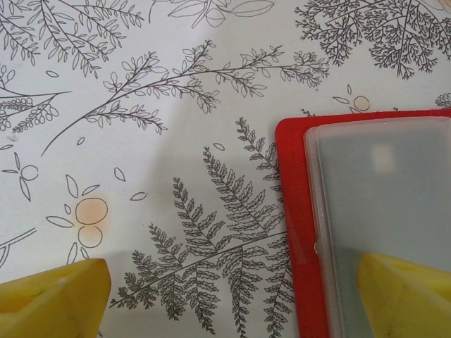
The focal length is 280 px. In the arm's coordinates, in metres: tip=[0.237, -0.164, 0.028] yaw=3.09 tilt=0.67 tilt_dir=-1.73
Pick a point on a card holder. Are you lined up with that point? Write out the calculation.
Card holder: at (292, 232)
Spot straight below the gripper: (229, 263)
Gap right in the image ≈ 0.024 m
Gap up in the image ≈ 0.012 m
Image right, in the arm's axes = (cos(yaw), sin(yaw)) = (cos(3.09), sin(3.09)) = (-0.999, 0.052)
Image up, in the arm's axes = (-sin(yaw), cos(yaw)) = (-0.052, -0.999)
Move = gap right · image right + gap up · image up = 0.024 · (-0.999, 0.052) + 0.012 · (-0.052, -0.999) = (-0.025, -0.011) m
Target = tip + move = (0.237, -0.164) + (-0.025, -0.011) = (0.212, -0.175) m
Length of the move = √((-0.025)² + (-0.011)²) = 0.027 m
Lined up (within 0.02 m)? 0.027 ≥ 0.02, so no
